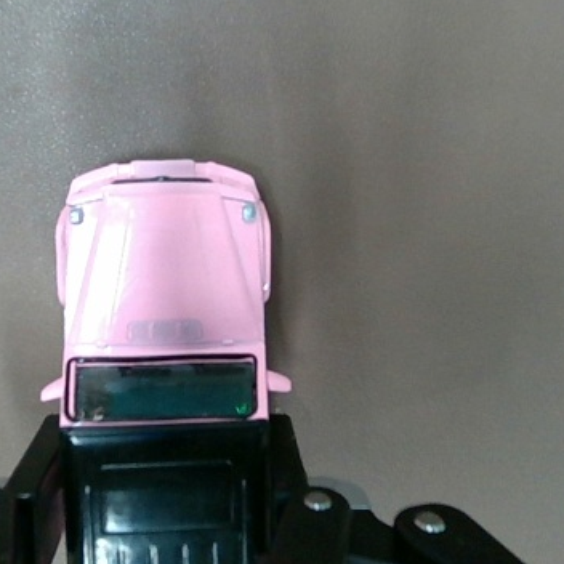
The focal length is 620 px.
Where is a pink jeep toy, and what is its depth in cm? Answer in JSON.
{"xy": [162, 241], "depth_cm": 13.5}
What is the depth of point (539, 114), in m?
0.161
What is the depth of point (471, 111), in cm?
16.0
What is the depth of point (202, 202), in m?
0.137
